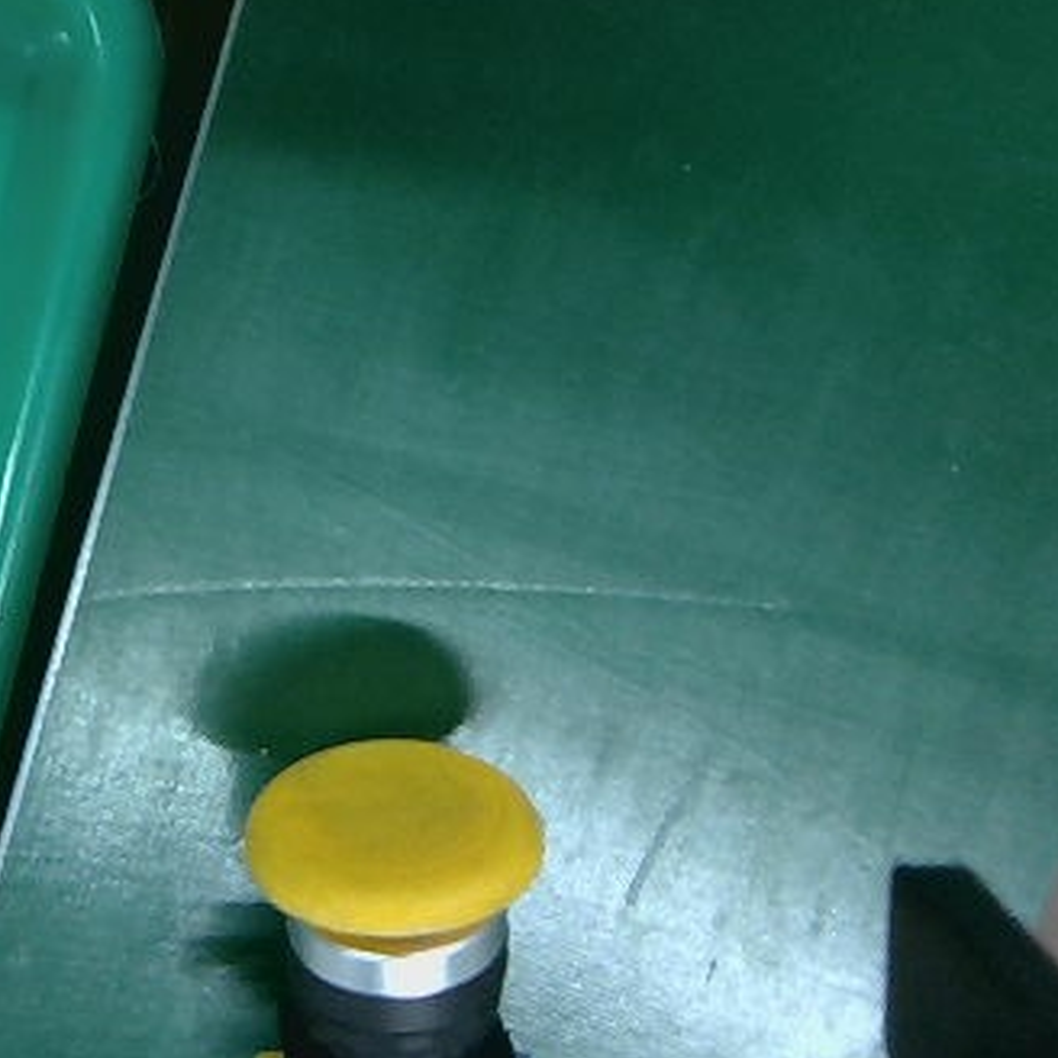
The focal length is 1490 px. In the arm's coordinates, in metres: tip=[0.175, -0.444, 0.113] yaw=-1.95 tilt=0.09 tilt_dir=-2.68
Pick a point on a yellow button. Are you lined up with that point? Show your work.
Yellow button: at (385, 837)
Going straight down, the gripper lands at: (376, 746)
Offset right in the image ≈ 0.000 m
Offset up in the image ≈ -0.008 m
Image right, in the arm's axes = (cos(yaw), sin(yaw)) = (cos(-1.95), sin(-1.95)) = (-0.370, -0.929)
Image up, in the arm's axes = (-sin(yaw), cos(yaw)) = (0.929, -0.370)
Move = offset right × image right + offset up × image up = 0.000 × (-0.370, -0.929) + (-0.008) × (0.929, -0.370) = (-0.007, 0.003) m
New position = tip + move = (0.175, -0.444) + (-0.007, 0.003) = (0.168, -0.441) m
Distance to move = √((-0.007)² + 0.003²) = 0.008 m
Lined up (within 0.02 m)? 0.008 < 0.02, so yes
